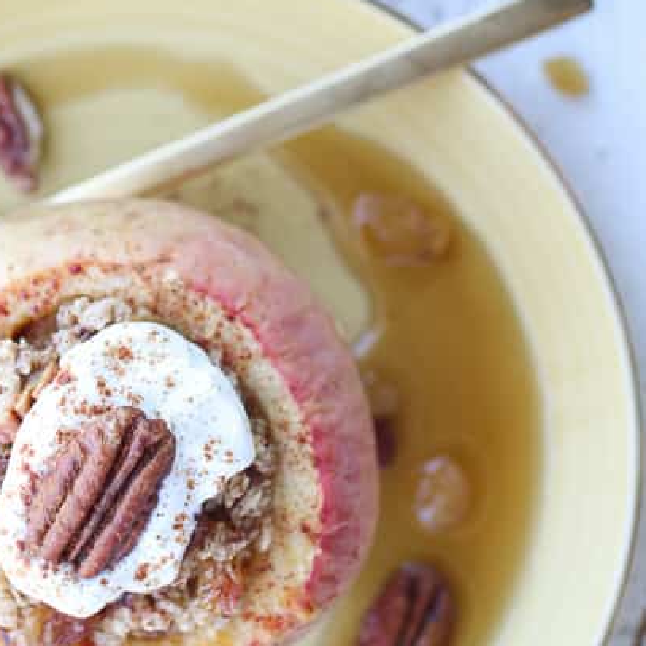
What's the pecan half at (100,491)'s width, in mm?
About 19 millimeters.
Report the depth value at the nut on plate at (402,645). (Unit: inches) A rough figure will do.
About 21 inches.
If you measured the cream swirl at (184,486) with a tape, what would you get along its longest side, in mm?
About 51 millimeters.
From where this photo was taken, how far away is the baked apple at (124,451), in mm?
About 459 millimeters.
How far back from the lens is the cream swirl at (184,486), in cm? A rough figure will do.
About 46 centimeters.
